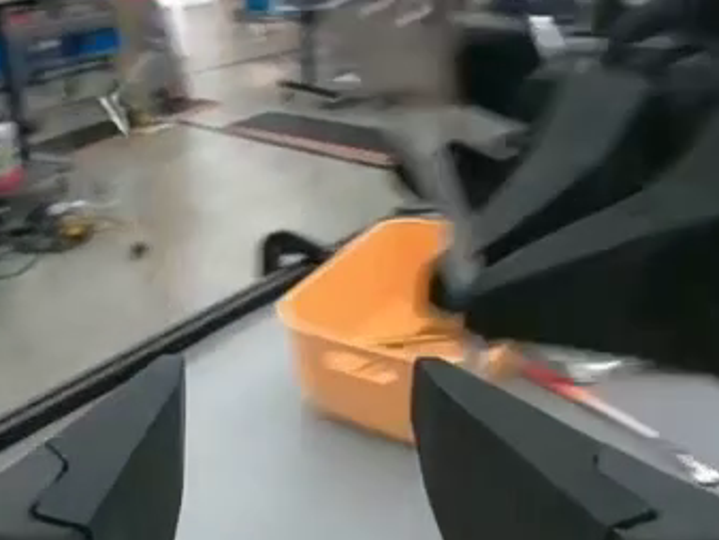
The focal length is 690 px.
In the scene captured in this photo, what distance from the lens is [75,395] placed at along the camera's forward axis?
49.4cm

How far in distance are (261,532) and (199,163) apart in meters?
3.440

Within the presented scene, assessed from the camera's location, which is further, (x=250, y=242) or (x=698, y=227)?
(x=250, y=242)

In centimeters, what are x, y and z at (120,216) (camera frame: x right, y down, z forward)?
(-109.5, -24.6, 303.5)

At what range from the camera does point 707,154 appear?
0.521 ft

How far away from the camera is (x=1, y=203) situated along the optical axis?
9.809 feet

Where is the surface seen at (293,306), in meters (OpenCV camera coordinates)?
(-0.049, 0.026, 0.493)

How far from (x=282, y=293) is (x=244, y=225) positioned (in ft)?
7.590

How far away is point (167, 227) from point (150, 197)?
1.305 feet

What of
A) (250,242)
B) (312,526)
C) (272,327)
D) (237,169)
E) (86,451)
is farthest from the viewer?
(237,169)

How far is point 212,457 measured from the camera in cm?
45.6

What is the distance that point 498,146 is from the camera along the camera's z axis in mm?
209

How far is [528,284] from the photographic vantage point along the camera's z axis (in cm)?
14.0

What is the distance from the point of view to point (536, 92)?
0.638ft

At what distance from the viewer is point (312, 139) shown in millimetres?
3983

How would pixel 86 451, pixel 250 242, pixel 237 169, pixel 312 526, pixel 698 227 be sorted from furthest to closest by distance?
pixel 237 169 → pixel 250 242 → pixel 312 526 → pixel 698 227 → pixel 86 451

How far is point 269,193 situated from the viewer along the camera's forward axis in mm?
3257

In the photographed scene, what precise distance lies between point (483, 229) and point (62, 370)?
2.051m

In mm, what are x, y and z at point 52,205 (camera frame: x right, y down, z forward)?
(-1433, -301, 3037)

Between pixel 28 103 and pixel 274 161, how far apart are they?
54.09 inches

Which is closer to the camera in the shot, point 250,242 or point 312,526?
point 312,526

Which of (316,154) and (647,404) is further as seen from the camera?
(316,154)

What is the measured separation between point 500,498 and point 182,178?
353.9 cm
